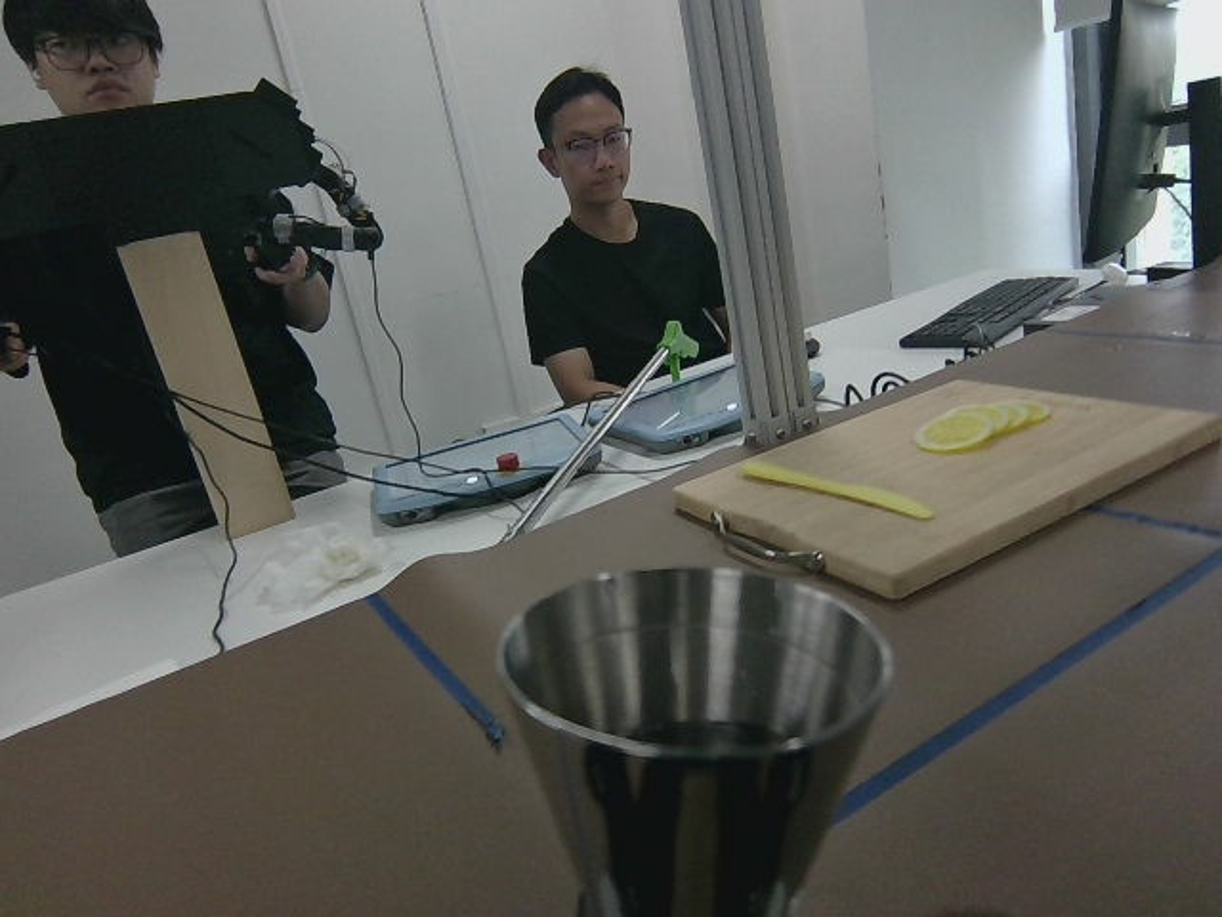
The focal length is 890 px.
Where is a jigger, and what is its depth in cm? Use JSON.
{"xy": [697, 705], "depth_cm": 12.9}
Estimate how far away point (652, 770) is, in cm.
9.4
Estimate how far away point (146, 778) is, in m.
0.489
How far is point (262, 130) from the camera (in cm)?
111.2
